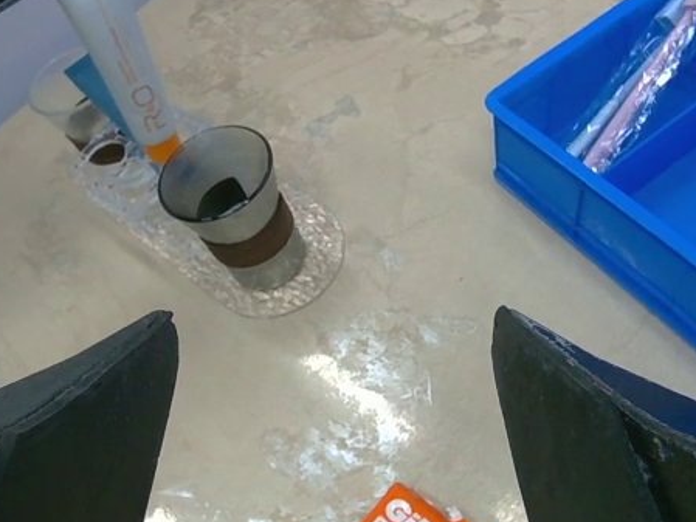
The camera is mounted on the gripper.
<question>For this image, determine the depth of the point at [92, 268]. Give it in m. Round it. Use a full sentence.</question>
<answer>In this image, the depth of the point at [92, 268] is roughly 0.54 m.</answer>
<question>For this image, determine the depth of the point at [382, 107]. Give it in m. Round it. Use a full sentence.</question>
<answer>In this image, the depth of the point at [382, 107] is roughly 0.56 m.</answer>
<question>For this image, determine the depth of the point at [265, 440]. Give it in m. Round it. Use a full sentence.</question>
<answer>In this image, the depth of the point at [265, 440] is roughly 0.42 m.</answer>
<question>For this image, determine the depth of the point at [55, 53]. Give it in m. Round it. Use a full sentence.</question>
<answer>In this image, the depth of the point at [55, 53] is roughly 0.72 m.</answer>
